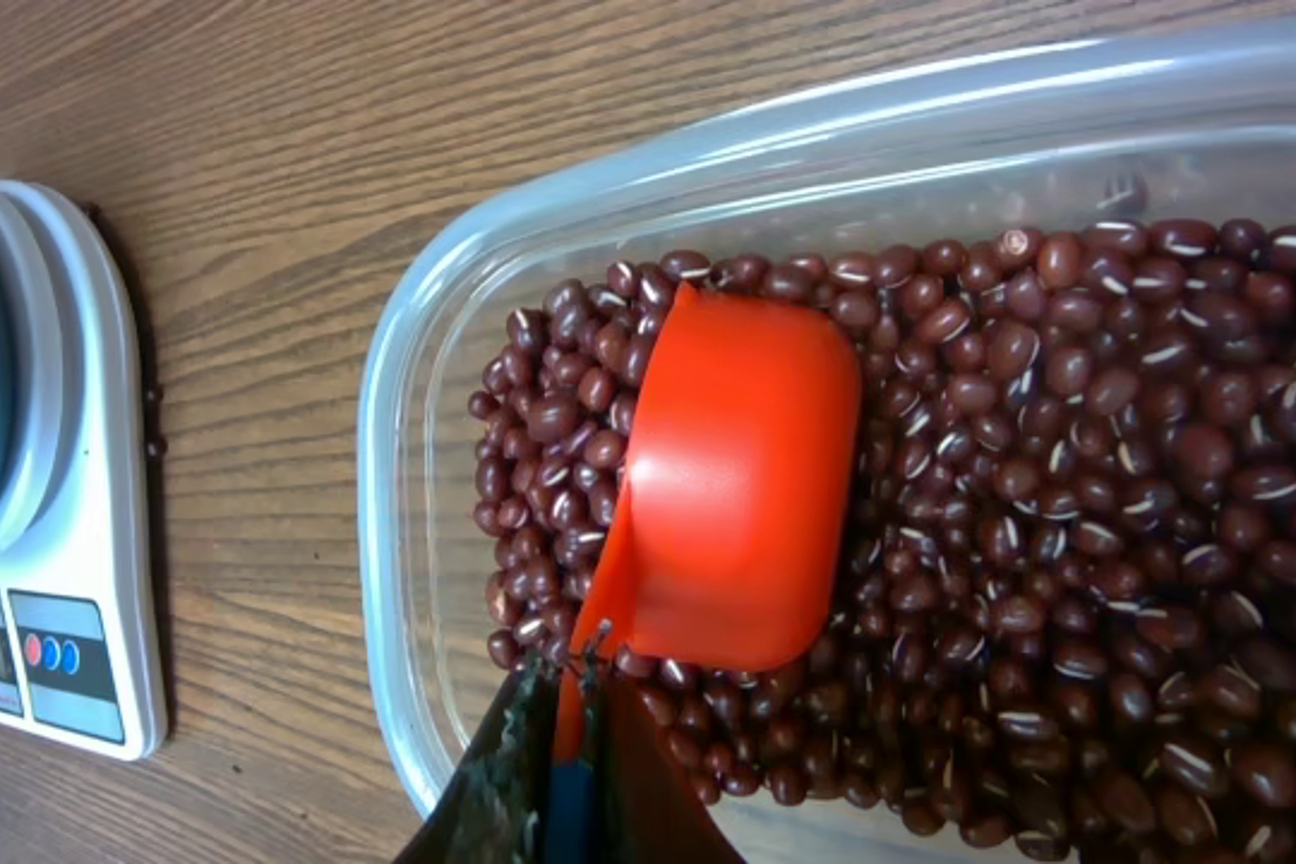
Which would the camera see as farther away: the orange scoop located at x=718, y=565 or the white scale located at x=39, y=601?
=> white scale
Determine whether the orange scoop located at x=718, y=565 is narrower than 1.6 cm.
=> No.
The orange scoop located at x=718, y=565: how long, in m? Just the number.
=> 0.06
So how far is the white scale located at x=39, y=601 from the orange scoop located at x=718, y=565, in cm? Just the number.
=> 30
